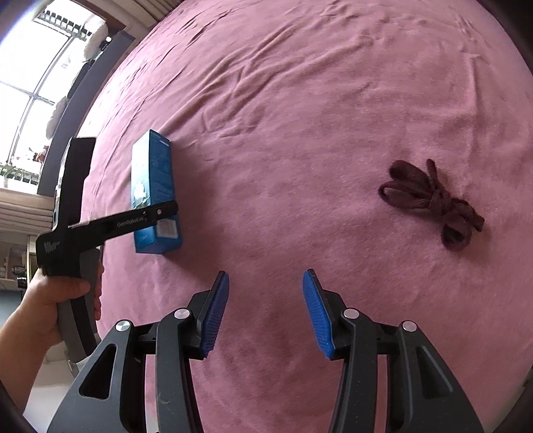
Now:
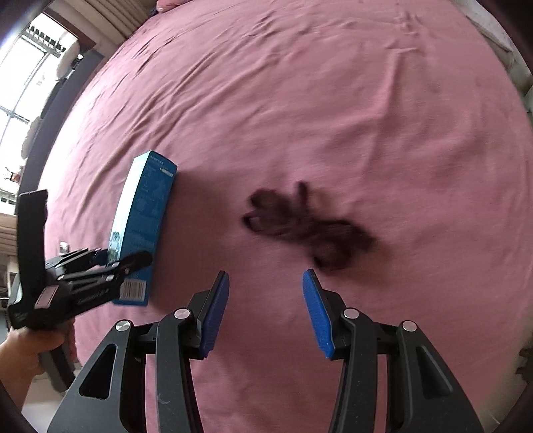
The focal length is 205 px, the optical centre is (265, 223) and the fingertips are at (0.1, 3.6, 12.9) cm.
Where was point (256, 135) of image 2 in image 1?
[372, 109]
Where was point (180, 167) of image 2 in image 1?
[280, 130]
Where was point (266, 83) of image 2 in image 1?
[368, 62]
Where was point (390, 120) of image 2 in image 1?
[479, 118]
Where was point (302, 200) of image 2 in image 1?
[432, 177]
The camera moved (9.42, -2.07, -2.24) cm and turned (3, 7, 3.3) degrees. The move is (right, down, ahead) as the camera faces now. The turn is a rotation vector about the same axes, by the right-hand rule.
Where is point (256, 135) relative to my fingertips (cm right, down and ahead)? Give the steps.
Same point in image 1: (372, 109)
Lens distortion: too large to triangulate
Depth ≈ 20.9 cm
Right of the camera ≈ -1.0 cm
Down from the camera ≈ -9.7 cm
From the fingertips = (right, down, depth) - fingertips = (-1.0, -9.7, 20.9) - (0.1, 3.6, 12.9) = (-1.1, -13.3, 8.0) cm
Between the fingers? no
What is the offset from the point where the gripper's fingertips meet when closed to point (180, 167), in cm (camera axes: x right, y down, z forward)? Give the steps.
Same point in image 1: (280, 130)
Lens distortion: too large to triangulate
Depth ≈ 23.7 cm
Right of the camera ≈ -10.7 cm
Down from the camera ≈ -7.2 cm
From the fingertips = (right, down, depth) - fingertips = (-10.7, -7.2, 23.7) - (0.1, 3.6, 12.9) = (-10.8, -10.8, 10.8) cm
Between the fingers? no
